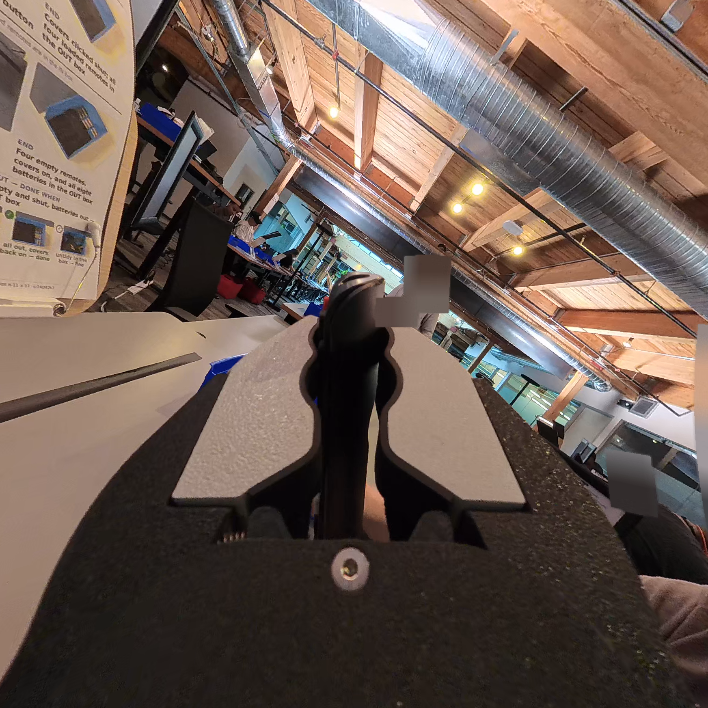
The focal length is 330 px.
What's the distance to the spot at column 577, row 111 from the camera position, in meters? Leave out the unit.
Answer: 2.710
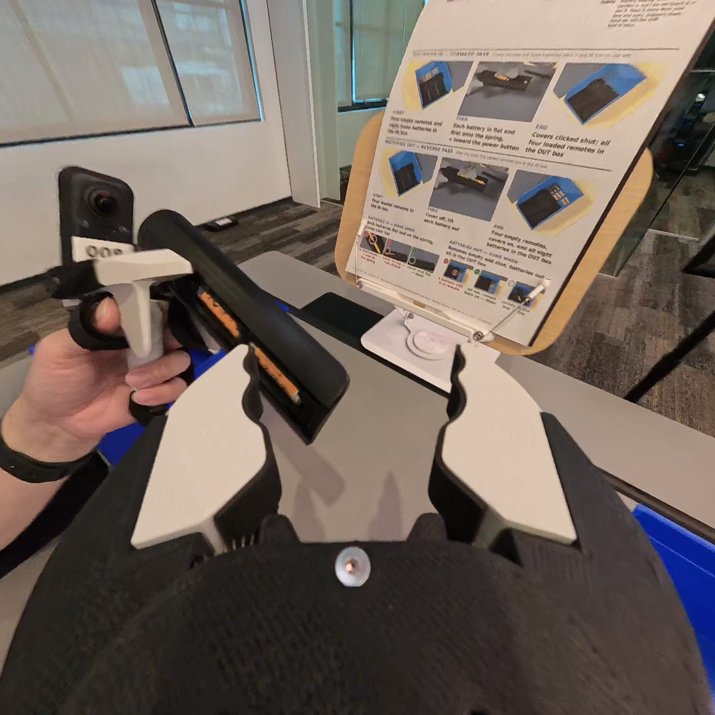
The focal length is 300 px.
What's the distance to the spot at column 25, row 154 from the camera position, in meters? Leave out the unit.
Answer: 1.830
